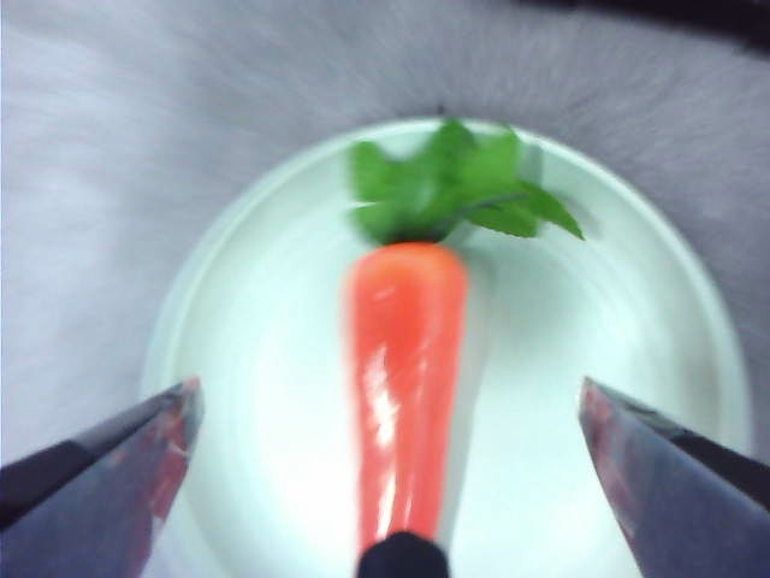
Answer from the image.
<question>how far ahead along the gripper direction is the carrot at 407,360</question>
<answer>around 38 mm</answer>
